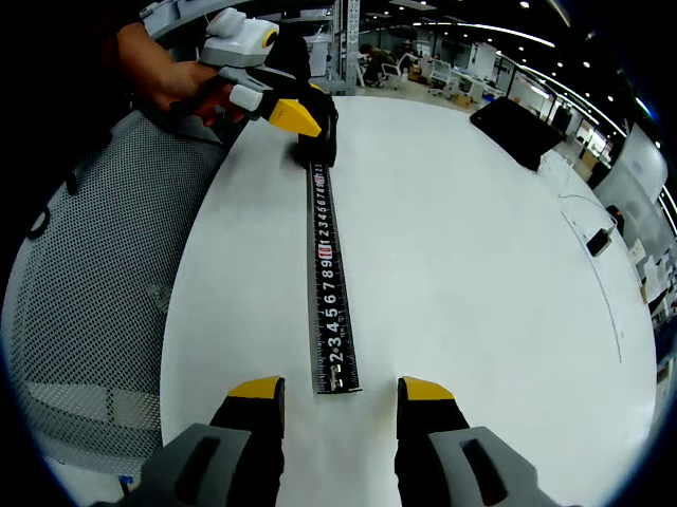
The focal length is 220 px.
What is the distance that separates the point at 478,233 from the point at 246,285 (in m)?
0.228

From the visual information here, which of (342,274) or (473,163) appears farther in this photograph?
(473,163)

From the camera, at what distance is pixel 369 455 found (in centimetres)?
10.6

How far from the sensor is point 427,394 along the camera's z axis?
3.32 inches

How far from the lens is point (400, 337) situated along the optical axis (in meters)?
0.149

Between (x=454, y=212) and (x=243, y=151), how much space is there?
0.984 feet

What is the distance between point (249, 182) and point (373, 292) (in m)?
0.194

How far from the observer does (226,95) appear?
170mm

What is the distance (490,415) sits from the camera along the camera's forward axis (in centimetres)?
11.3

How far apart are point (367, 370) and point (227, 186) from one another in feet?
0.816

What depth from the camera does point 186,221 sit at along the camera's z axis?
8.71 inches

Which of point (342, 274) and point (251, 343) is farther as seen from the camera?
point (342, 274)

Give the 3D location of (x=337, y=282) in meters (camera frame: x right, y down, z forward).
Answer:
(-0.002, 0.010, 0.162)

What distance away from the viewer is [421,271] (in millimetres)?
177

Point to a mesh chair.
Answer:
(96,275)

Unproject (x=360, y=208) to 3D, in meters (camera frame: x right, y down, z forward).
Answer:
(0.019, -0.059, 0.213)

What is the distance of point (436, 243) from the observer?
0.634 feet

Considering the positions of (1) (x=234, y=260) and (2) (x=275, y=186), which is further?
(2) (x=275, y=186)
